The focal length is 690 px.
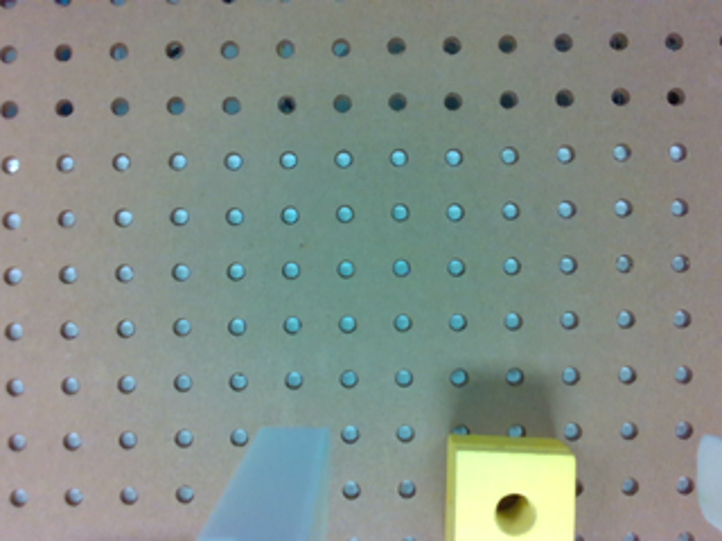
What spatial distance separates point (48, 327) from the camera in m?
0.31

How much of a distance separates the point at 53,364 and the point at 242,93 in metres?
0.15

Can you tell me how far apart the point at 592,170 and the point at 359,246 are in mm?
110

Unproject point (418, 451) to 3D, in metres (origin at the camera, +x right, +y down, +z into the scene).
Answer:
(0.025, 0.082, 0.310)

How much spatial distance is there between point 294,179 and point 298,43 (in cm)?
6.1

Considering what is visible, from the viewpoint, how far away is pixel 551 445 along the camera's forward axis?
0.979ft

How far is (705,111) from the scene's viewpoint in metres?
0.31

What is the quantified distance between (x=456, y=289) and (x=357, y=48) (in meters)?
0.12

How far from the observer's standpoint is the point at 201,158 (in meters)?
0.31

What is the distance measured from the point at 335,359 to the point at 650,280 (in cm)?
14.5

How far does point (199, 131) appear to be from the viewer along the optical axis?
0.31 metres

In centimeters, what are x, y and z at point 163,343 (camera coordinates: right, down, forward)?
(-8.9, 3.3, 31.1)

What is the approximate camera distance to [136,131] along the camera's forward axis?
0.31 metres

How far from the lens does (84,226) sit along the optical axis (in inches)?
12.24

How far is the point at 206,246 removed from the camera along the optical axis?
12.24 inches

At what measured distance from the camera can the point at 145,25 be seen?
0.31 meters

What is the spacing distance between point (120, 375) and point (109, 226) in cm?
6.7

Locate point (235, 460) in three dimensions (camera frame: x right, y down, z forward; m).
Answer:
(-0.057, 0.086, 0.310)
